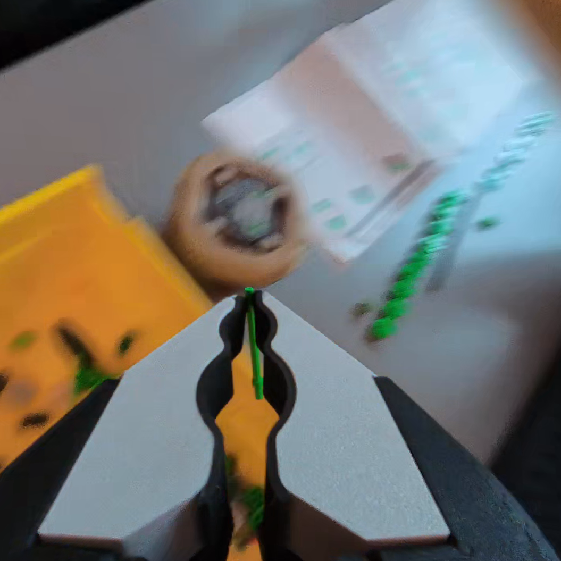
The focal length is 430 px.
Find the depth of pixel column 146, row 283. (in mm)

about 233 mm

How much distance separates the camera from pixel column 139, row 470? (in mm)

about 69 mm

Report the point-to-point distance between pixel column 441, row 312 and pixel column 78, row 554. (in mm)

about 389 mm

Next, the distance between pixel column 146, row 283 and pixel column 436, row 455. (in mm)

about 190 mm

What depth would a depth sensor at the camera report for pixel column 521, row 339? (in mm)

about 427 mm

